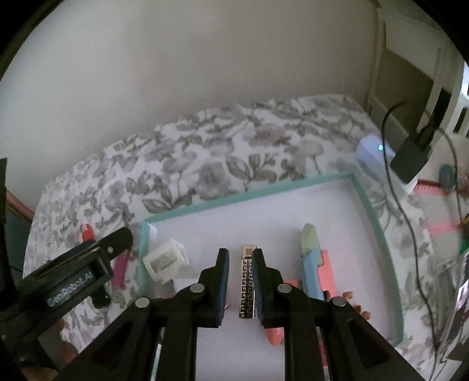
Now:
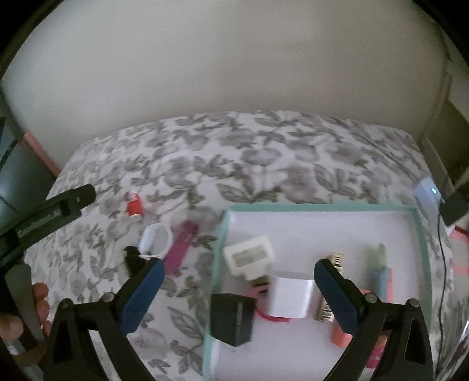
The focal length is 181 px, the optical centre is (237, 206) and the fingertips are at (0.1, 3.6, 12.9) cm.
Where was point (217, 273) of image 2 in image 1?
[143, 281]
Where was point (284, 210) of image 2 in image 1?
[195, 210]
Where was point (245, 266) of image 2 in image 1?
[161, 271]
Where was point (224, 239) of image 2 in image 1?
[145, 249]
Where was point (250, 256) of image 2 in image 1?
[163, 261]
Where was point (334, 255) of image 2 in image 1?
[245, 248]
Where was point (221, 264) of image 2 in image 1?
[144, 273]
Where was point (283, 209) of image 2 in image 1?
[193, 210]
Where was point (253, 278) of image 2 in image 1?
[164, 282]
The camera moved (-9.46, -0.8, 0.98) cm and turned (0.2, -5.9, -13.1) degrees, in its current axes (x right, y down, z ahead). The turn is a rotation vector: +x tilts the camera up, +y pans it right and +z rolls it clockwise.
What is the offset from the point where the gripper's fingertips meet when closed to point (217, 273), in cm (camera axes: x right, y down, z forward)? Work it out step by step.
Match in image 1: (143, 281)
Lens distortion: too large to triangulate
Depth ~ 19.6 cm
Right of the camera ~ -2.3 cm
Down from the camera ~ 7.7 cm
Offset = (right, down, depth) - fingertips = (-2.3, 7.7, 19.6) - (0.1, 3.6, 12.9) = (-2.4, 4.1, 6.7) cm
Between the fingers? no
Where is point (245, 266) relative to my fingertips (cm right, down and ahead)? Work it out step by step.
Match in image 1: (161, 271)
Lens distortion: too large to triangulate
Depth ~ 19.2 cm
Right of the camera ~ 0.9 cm
Down from the camera ~ 6.6 cm
Offset = (right, down, depth) - fingertips = (0.9, 6.6, 19.2) - (0.1, 3.6, 12.9) = (0.8, 3.0, 6.3) cm
Between the fingers? no
